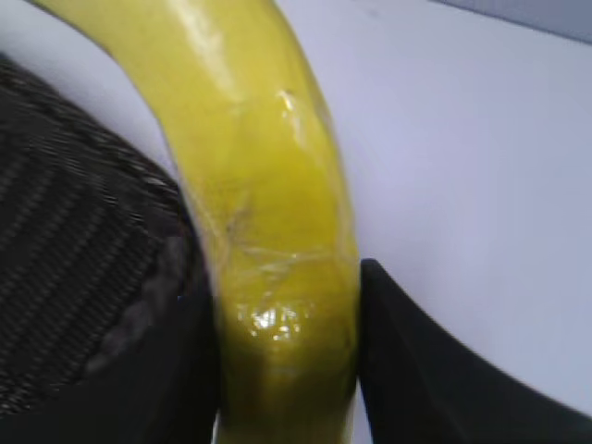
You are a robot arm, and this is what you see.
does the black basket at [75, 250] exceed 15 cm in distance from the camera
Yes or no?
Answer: yes
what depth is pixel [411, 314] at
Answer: 9.0 cm
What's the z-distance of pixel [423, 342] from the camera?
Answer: 8.0 cm
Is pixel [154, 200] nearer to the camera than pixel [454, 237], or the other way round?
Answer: pixel [154, 200]
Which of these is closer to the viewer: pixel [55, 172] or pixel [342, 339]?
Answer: pixel [342, 339]
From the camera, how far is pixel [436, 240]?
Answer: 32.5 cm
